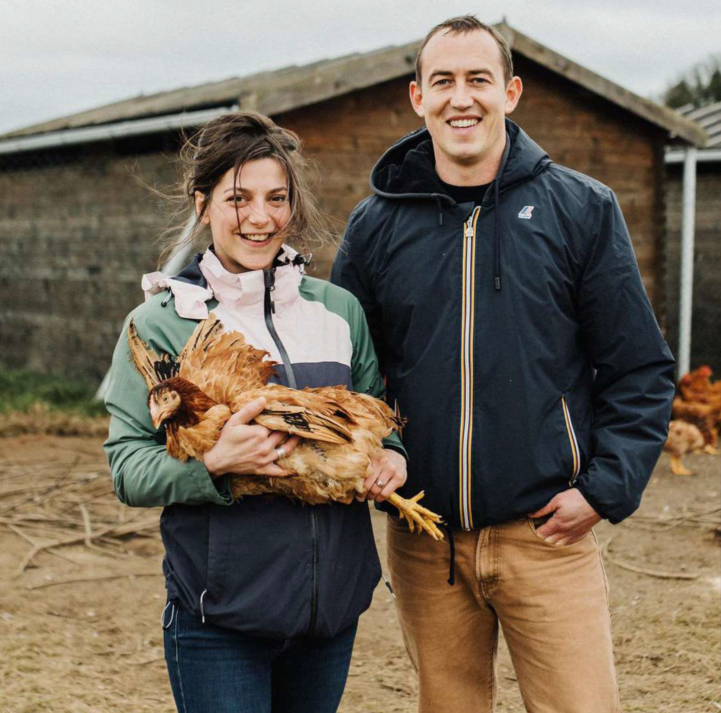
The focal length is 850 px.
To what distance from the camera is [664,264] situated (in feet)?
32.6

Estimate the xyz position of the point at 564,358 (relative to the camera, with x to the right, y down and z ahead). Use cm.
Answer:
(56, 1, 236)

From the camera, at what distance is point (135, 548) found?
5.71m

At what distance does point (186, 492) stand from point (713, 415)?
7.63 m

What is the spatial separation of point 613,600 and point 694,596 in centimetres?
45

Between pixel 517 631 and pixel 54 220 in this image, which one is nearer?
pixel 517 631

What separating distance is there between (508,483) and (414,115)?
6787 mm

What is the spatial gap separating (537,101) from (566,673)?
7727 millimetres

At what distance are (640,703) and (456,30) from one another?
2.90 metres

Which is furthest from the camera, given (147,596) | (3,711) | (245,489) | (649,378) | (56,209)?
(56,209)

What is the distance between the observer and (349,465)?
6.61 ft

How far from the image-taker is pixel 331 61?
9883mm

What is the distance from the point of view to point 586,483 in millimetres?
2307

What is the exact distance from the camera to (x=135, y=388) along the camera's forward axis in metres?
2.01

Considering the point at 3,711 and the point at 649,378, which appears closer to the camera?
the point at 649,378

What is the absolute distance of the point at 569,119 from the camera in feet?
30.2

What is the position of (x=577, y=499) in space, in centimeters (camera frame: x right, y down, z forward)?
(58, 39, 230)

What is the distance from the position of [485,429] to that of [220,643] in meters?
0.88

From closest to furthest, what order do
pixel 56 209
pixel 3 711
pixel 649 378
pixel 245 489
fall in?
pixel 245 489 < pixel 649 378 < pixel 3 711 < pixel 56 209

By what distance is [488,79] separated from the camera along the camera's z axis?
7.86 feet

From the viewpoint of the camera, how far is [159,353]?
6.75 feet

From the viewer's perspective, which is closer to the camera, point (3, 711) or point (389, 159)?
point (389, 159)

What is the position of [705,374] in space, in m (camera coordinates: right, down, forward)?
(3.58, 0.19, 8.88)
